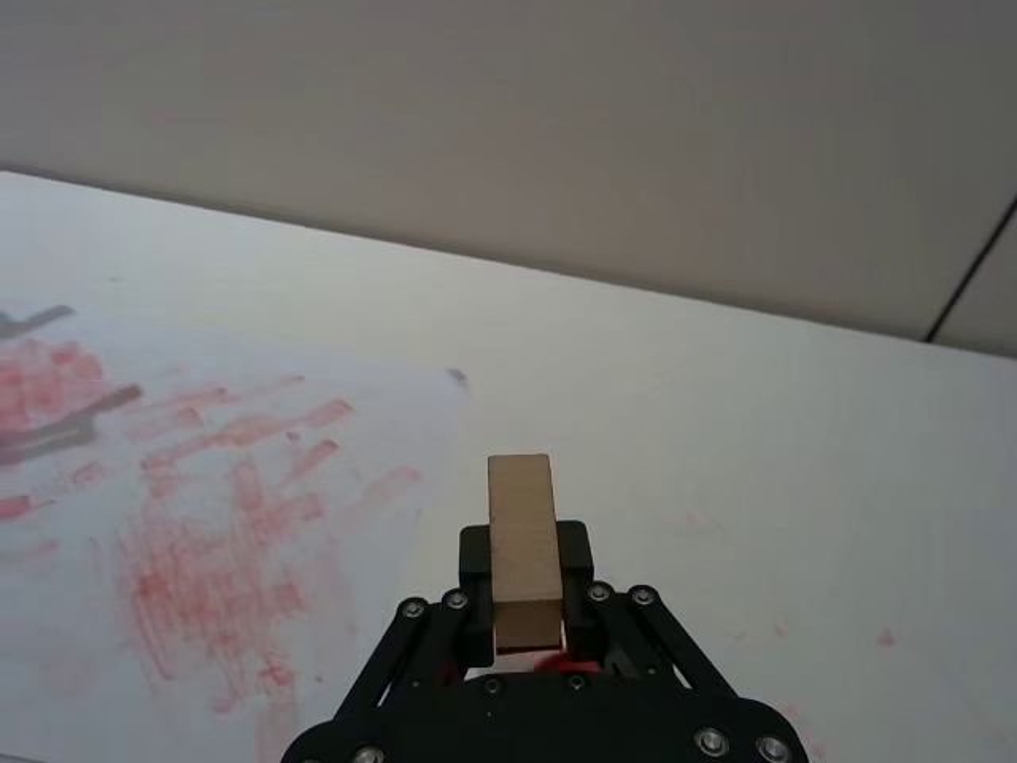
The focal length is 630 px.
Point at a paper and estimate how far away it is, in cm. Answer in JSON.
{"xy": [207, 477], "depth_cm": 28.4}
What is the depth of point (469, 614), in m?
0.145
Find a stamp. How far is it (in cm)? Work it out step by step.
Position in the image: (526, 549)
Edges: (522, 456), (529, 651)
Span in the image = √((529 - 522)² + (651 - 456)²) = 195 px
Physical span ≈ 5.1 cm
Depth = focal length · physical span / span in the image = 630 · 5.1 / 195 = 16.5 cm
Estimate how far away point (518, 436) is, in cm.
31.1
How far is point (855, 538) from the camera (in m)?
0.274
